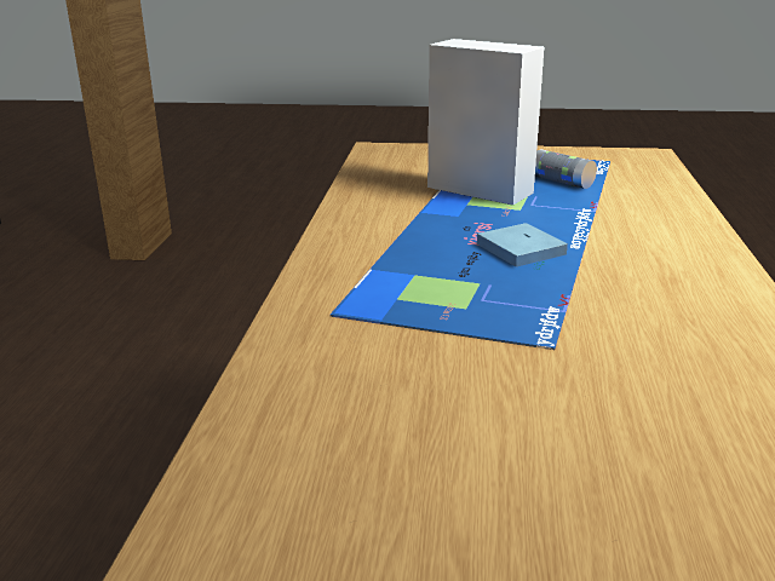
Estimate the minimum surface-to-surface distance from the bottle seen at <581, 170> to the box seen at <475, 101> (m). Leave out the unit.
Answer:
0.057
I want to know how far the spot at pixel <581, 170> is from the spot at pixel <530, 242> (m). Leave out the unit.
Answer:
0.280
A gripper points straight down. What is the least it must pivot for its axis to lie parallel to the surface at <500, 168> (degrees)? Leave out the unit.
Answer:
0
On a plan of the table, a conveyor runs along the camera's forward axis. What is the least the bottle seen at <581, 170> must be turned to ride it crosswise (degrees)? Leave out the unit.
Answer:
45
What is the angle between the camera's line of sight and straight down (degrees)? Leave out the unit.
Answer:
65
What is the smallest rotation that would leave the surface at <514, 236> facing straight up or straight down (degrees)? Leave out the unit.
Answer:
0
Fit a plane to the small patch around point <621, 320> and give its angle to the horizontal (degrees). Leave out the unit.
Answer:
0
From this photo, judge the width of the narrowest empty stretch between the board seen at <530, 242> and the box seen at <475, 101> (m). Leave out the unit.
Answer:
0.114
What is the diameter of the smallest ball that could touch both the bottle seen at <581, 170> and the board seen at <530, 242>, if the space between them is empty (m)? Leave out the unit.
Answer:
0.210
